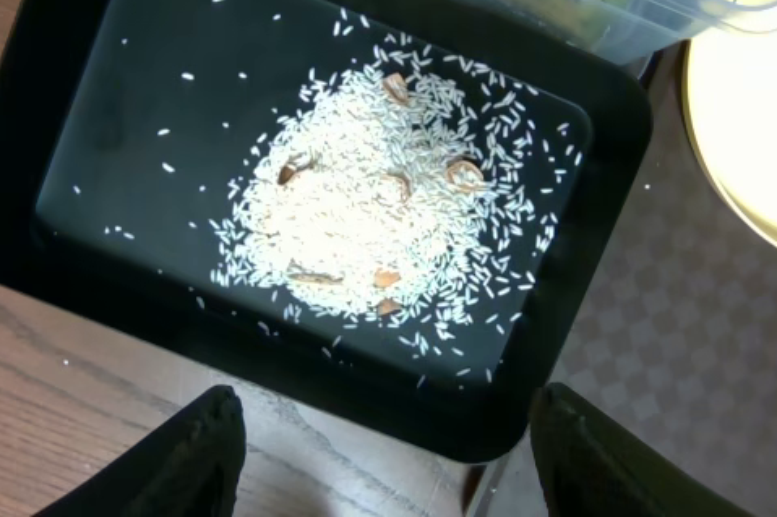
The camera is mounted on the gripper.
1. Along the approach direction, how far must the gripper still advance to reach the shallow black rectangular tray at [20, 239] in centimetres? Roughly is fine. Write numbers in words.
Sixteen centimetres
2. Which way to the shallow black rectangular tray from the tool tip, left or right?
Left
